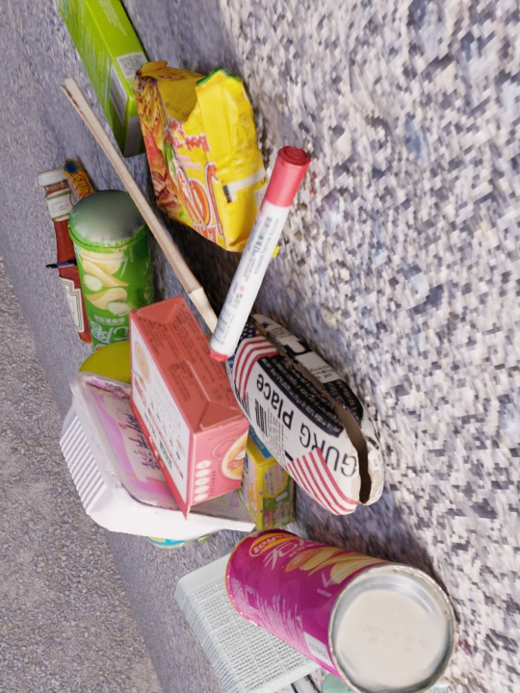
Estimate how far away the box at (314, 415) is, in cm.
50.6
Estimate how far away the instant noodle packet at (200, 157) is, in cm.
51.7
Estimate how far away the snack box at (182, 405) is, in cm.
64.3
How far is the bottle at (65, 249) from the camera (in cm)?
103.7
